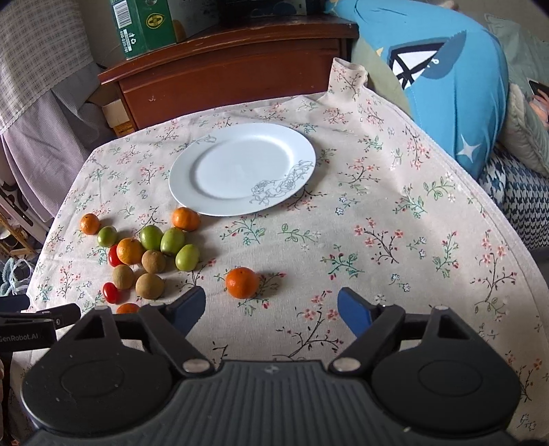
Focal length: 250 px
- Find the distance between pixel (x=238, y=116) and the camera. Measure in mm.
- 429 millimetres
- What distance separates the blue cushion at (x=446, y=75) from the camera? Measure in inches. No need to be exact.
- 6 inches
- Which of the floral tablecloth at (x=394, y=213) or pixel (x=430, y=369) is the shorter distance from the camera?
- pixel (x=430, y=369)
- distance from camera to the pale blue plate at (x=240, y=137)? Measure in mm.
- 391 millimetres
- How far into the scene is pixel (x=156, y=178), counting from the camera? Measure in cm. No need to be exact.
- 37 centimetres
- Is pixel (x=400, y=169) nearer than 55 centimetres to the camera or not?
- yep
